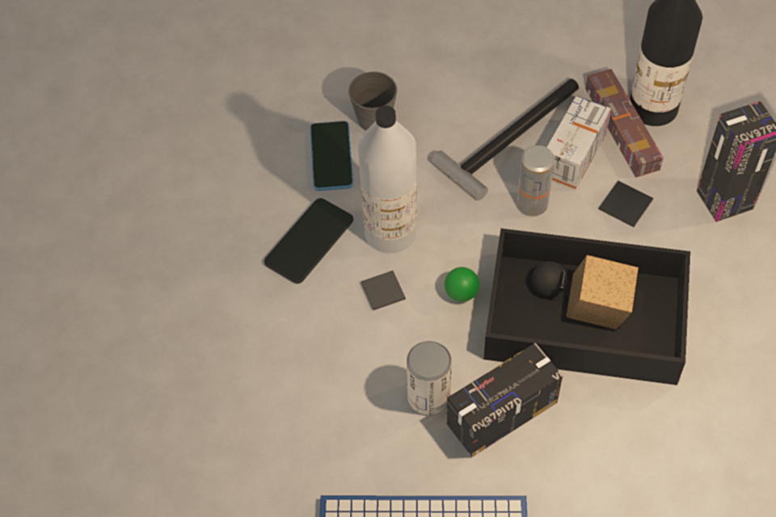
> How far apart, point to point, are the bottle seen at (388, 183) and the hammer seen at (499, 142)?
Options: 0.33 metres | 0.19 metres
0.33 metres
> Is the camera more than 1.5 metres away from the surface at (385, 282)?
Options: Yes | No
Yes
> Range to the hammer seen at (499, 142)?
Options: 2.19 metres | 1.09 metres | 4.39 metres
2.19 metres
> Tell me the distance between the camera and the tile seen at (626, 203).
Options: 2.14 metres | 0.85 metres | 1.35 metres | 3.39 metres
2.14 metres
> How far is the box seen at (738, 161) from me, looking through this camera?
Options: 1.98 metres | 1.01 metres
1.98 metres
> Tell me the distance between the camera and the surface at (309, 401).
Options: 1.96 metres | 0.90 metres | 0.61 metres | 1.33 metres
1.96 metres
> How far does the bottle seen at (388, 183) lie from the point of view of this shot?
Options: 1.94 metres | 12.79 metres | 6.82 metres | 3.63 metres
1.94 metres
